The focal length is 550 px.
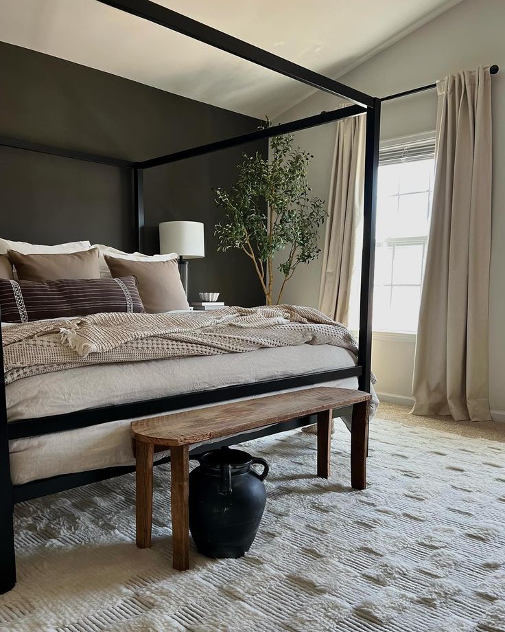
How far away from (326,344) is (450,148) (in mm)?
2000

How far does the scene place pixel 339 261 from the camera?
4699mm

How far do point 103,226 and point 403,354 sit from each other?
2546mm

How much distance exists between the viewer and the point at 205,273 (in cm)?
495

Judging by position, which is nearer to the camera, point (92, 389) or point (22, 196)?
point (92, 389)

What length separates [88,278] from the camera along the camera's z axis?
3307 millimetres

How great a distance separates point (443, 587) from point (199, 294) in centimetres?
316

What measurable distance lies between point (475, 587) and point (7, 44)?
3931mm

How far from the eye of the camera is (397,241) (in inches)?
178

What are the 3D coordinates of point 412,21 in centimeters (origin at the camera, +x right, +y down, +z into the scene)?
(118, -218, 410)

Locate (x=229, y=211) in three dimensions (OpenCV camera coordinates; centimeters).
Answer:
(-19, -87, 461)

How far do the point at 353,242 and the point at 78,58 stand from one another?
2484 mm

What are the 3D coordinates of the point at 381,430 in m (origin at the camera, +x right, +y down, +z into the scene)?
(0.84, 0.74, 3.58)

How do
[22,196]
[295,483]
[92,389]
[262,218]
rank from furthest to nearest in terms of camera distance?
1. [262,218]
2. [22,196]
3. [295,483]
4. [92,389]

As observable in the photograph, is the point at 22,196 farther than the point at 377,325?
No

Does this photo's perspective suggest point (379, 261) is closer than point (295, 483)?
No

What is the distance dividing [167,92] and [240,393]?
3.13 meters

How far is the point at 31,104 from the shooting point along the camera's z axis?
3729 mm

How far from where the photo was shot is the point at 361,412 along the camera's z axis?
8.22 ft

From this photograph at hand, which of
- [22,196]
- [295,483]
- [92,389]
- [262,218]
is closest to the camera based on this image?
[92,389]

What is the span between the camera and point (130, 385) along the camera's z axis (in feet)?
6.55

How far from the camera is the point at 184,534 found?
5.82ft

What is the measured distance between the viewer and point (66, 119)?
392 centimetres
